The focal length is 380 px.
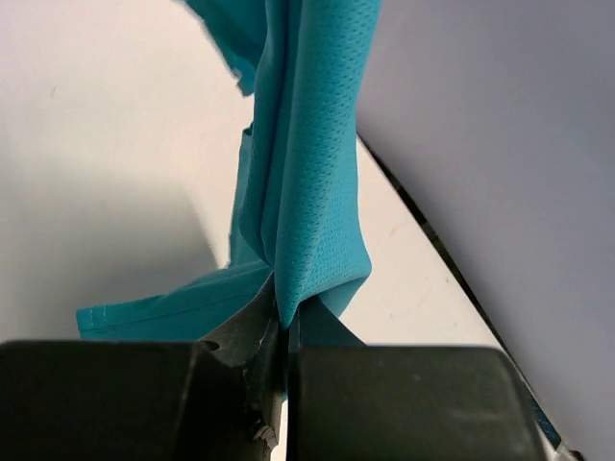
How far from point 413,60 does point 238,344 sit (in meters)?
0.711

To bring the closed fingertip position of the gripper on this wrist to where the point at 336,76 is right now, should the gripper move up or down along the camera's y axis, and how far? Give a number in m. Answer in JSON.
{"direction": "up", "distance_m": 0.049}

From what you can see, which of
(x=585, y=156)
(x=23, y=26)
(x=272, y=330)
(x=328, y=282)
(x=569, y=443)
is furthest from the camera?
(x=569, y=443)

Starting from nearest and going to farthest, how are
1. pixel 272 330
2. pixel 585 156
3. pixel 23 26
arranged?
pixel 272 330 → pixel 585 156 → pixel 23 26

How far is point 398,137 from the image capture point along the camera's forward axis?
2.469 feet

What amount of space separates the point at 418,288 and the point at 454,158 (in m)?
0.240

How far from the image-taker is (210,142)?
613 millimetres

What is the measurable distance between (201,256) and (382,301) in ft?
0.948

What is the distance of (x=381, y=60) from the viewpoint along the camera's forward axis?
2.361ft

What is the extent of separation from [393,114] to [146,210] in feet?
1.632

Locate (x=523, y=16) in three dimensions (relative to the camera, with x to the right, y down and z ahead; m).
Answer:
(0.298, -0.303, 0.514)

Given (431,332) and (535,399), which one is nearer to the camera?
(431,332)

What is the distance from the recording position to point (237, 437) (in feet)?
0.184

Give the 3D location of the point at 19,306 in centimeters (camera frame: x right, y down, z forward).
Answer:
(-30.9, 7.6, 39.9)

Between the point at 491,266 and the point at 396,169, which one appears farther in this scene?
the point at 396,169

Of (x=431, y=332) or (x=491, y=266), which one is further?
(x=491, y=266)

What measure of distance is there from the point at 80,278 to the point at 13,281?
0.063m

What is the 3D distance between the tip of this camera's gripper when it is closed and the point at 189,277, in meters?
0.374

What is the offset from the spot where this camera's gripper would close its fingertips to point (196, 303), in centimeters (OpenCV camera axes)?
(-5.3, 2.0, 5.1)

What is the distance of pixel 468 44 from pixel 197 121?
45.0cm

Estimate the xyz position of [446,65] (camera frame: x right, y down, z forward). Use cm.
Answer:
(23.1, -28.5, 62.3)

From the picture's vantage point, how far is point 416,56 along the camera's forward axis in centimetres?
66.0

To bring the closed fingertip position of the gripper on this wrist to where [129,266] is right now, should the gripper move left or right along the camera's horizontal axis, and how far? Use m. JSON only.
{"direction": "left", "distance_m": 0.216}

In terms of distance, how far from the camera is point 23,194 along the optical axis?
0.456 meters

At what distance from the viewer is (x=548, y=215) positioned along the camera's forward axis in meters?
0.570

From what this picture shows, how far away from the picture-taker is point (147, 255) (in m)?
0.482

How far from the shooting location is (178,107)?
0.620 m
